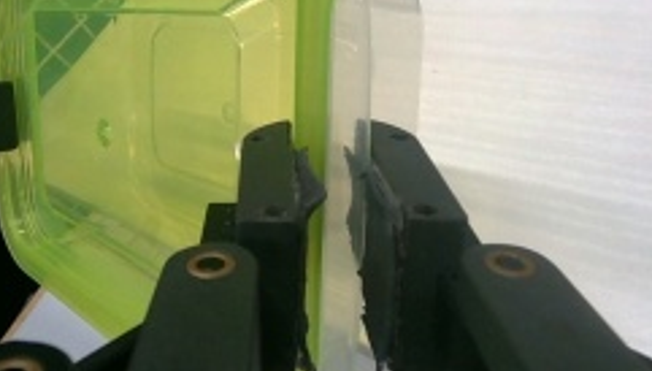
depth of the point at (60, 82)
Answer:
About 22.4 cm from the camera.
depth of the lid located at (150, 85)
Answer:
About 20.1 cm from the camera.
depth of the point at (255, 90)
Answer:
About 17.5 cm from the camera.
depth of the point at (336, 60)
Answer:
About 9.3 cm from the camera.
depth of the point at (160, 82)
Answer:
About 19.8 cm from the camera.
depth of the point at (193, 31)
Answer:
About 18.5 cm from the camera.
